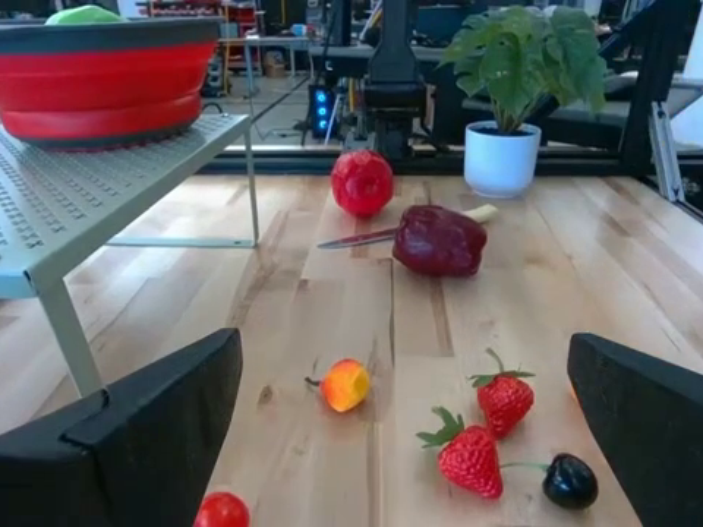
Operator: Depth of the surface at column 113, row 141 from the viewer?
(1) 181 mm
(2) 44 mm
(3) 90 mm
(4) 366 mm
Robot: 4
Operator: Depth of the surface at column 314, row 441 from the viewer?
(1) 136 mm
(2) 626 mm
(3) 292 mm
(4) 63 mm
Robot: 3
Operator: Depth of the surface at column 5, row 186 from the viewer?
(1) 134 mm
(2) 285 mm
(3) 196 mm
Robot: 2
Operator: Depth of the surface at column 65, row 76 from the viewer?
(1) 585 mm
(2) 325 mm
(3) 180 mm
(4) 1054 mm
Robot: 2
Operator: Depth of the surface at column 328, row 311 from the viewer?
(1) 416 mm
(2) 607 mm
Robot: 1
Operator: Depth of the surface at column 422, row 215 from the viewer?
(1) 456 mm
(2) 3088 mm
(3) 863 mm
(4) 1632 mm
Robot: 1
